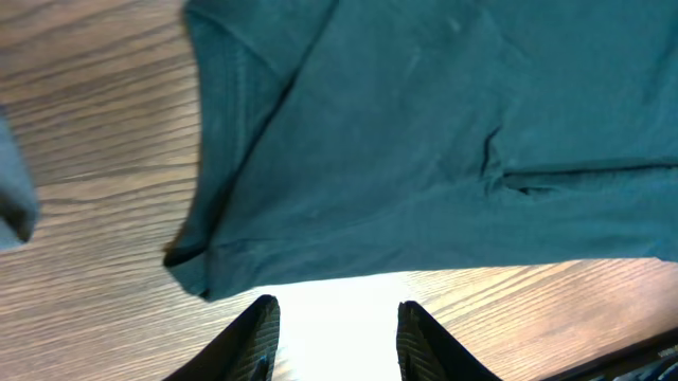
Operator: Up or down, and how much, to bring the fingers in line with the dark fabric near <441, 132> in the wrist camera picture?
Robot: Up: 0.008 meters
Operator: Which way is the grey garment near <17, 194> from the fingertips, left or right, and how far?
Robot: Left: 0.156 meters
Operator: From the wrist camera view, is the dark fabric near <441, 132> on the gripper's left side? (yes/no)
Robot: No
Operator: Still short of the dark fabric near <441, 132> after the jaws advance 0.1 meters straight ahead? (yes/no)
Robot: Yes
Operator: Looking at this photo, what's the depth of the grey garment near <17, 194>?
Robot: ~0.166 meters
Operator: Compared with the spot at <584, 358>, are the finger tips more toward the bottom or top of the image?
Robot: Top
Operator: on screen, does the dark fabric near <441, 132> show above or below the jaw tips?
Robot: Above
